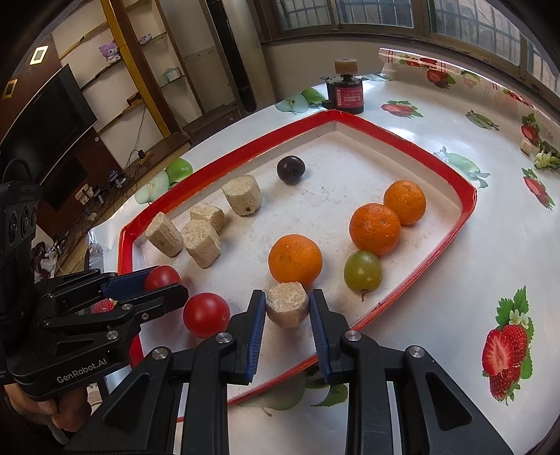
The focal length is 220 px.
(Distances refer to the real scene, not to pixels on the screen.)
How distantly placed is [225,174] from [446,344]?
0.258 meters

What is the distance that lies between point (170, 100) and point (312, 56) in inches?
48.90

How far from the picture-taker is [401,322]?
0.388 feet

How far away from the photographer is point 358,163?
0.207 meters

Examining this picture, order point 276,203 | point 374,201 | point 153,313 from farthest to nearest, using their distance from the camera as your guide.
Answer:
point 276,203 → point 374,201 → point 153,313

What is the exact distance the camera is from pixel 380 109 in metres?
0.285

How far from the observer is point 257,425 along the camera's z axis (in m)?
0.099

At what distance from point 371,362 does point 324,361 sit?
0.060 ft

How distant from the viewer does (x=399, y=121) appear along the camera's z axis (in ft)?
0.834

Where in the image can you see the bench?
(508, 245)

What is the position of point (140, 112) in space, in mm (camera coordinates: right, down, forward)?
(-1261, -1118, 1299)

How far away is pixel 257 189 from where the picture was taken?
184 mm

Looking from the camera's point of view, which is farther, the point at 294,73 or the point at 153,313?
the point at 294,73

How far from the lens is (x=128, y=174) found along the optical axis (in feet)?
4.569

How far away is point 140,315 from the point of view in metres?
0.104

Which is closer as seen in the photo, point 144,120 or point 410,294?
point 410,294

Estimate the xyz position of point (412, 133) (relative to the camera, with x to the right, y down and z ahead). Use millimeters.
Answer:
(173, -146, 230)

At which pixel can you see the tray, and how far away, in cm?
[466,196], 13.5 cm

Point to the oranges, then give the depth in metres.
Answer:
[294, 260], 0.126 metres

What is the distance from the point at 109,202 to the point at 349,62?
5.755 feet
